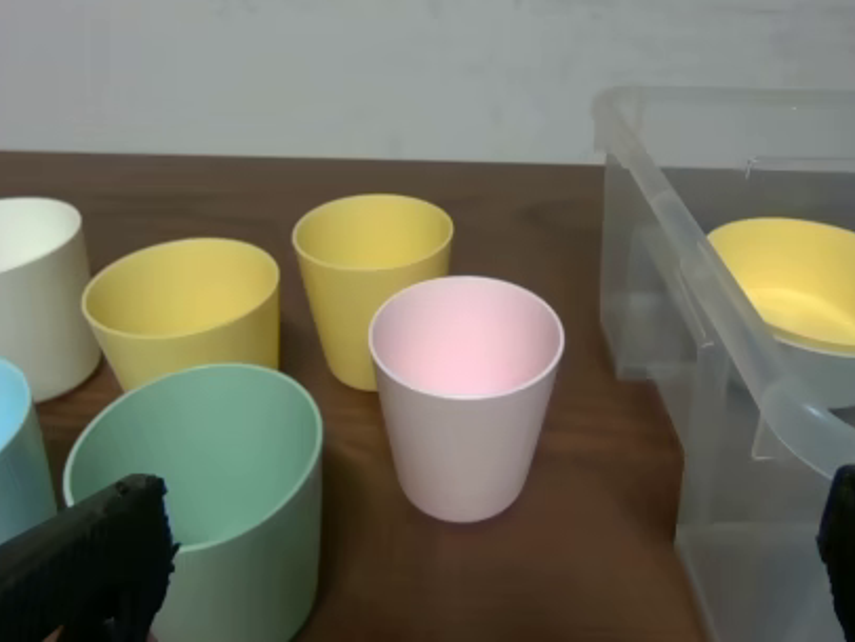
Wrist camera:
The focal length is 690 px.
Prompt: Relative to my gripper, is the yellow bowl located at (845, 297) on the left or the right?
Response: right

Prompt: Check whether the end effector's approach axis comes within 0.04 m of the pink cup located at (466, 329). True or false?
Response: false

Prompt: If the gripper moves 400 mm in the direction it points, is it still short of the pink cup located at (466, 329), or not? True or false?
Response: false

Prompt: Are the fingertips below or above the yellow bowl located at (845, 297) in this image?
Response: The fingertips appear below the yellow bowl located at (845, 297) in the image.

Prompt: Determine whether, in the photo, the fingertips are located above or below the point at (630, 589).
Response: The fingertips appear above the point at (630, 589) in the photo.

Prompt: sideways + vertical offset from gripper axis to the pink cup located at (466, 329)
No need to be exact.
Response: The sideways and vertical offset from the gripper's axis to the pink cup located at (466, 329) is 1 cm to the left and 9 cm down.

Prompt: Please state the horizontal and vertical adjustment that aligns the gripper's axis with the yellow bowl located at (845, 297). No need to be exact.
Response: The gripper should go 20 cm to the right and 11 cm down.

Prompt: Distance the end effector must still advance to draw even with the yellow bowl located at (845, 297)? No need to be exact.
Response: Looks like 26 cm.

